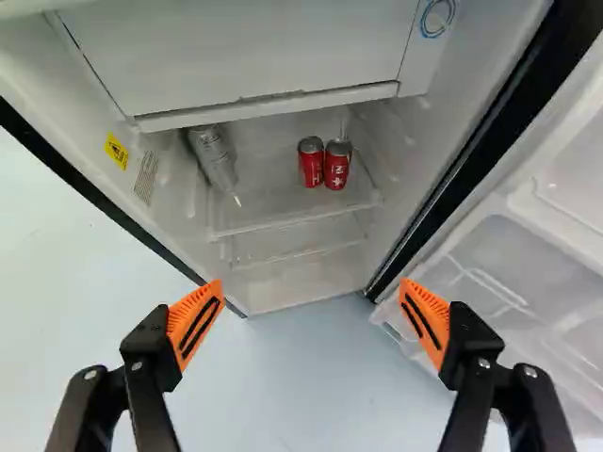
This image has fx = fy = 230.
Operator: Relative to the fridge @ (467, 101), is the camera's pointing error a rightward one?
Robot: no
Operator: If you stood opposite the camera facing the lens, which side is the fridge @ (467, 101) on, left or right?
Robot: left
